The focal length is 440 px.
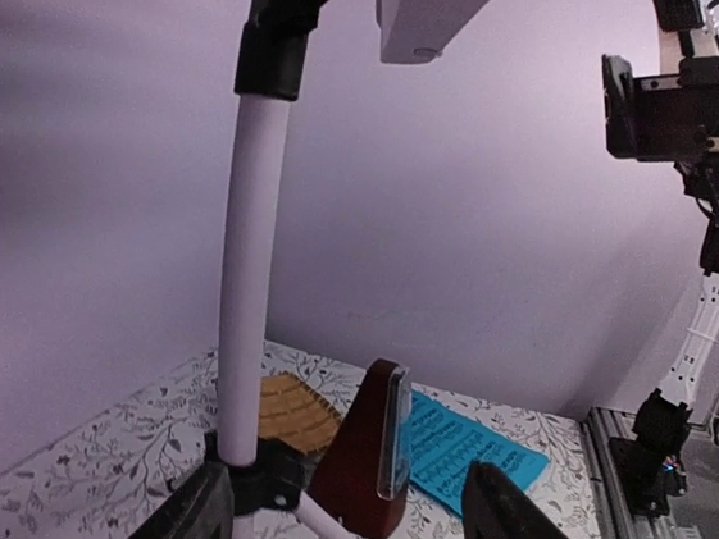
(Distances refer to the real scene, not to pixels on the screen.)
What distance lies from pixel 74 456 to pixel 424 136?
75.2 centimetres

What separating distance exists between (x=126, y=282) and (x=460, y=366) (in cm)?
62.3

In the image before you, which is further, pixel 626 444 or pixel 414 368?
pixel 414 368

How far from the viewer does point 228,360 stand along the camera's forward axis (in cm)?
17.1

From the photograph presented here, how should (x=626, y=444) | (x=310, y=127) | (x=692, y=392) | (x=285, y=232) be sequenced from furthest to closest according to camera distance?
(x=285, y=232) → (x=310, y=127) → (x=626, y=444) → (x=692, y=392)

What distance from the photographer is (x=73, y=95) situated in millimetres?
392

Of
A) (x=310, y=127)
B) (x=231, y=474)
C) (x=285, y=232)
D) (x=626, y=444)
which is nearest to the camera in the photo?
(x=231, y=474)

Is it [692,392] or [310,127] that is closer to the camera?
[692,392]

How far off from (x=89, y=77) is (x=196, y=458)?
19.28 inches

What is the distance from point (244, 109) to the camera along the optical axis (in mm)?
142

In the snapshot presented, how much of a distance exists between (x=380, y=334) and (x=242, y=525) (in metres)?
0.688

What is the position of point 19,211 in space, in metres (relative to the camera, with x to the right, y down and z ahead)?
(-0.359, -0.060, 0.363)

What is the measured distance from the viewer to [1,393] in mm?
367

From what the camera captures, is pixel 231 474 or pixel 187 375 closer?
pixel 231 474

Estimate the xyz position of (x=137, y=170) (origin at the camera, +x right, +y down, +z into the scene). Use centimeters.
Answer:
(-29.8, -13.3, 52.6)

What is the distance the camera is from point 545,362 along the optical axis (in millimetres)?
782

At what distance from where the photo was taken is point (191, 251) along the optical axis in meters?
0.689

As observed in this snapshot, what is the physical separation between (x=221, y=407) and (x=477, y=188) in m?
0.670

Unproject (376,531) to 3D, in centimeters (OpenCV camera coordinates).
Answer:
(2.0, 28.9, 42.1)

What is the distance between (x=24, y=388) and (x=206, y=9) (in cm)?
58.7

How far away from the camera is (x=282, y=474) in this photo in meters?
0.193

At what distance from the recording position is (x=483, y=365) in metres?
0.821

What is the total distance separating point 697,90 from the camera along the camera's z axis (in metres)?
0.209
